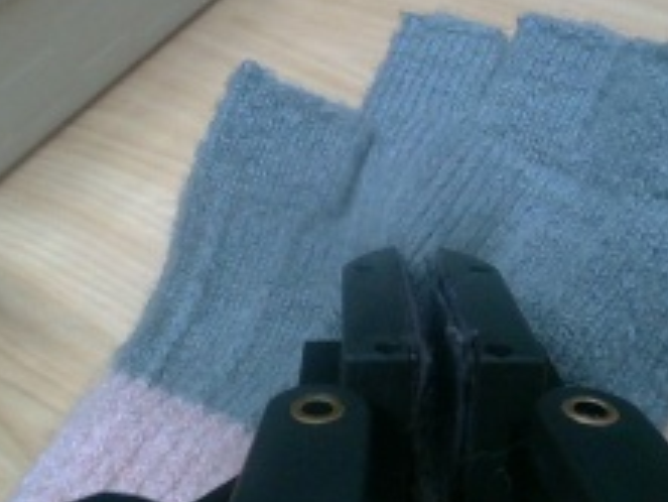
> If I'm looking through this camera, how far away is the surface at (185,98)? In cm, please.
About 33.4 cm.
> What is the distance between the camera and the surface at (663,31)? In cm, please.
About 33.1 cm.
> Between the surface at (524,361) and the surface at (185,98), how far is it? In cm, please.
About 29.2 cm.
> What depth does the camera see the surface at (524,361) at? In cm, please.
About 7.3 cm.
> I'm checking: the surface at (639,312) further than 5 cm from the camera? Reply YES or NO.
YES.
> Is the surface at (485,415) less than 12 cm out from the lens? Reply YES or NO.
YES.
